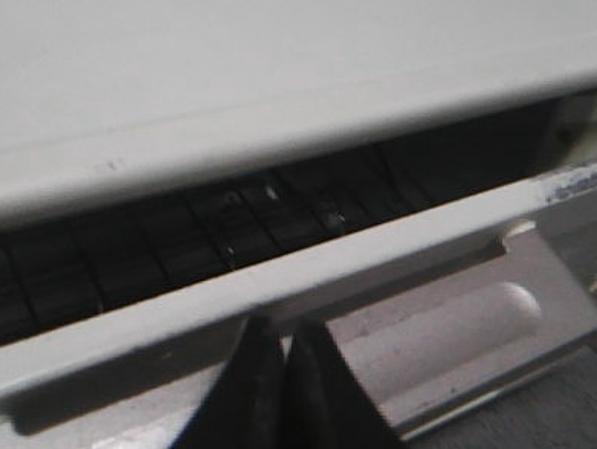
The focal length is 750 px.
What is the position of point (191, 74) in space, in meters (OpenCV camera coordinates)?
(-0.028, -0.040, 0.196)

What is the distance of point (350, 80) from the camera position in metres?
0.207

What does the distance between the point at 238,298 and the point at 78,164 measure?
0.046 m

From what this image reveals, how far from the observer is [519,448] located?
1.058ft

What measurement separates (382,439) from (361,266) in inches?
3.30

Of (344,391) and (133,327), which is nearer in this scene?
(344,391)

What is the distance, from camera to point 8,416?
0.130 metres

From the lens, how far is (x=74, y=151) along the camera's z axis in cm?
16.3

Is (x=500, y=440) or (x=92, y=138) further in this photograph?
(x=500, y=440)

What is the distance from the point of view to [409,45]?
22.8 cm

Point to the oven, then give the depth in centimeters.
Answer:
(179,16), 22.0 centimeters

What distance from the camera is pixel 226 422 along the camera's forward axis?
0.085 meters

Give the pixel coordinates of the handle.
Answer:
(467, 327)

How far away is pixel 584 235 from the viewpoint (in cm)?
24.3

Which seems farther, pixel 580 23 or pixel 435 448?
pixel 435 448

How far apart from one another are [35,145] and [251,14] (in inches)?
3.61

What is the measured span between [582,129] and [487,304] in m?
0.126

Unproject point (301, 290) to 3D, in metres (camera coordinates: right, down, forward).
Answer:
(0.001, 0.014, 0.155)

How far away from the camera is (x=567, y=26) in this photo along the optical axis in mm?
251
